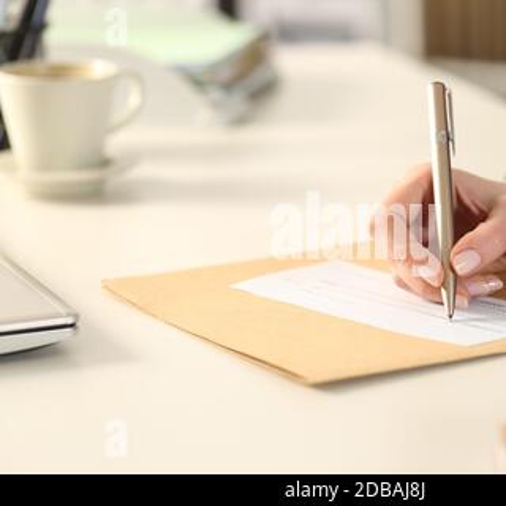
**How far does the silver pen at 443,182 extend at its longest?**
13 centimeters

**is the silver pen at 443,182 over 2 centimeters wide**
no

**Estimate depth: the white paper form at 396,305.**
116 centimeters

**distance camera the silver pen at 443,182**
115 centimeters

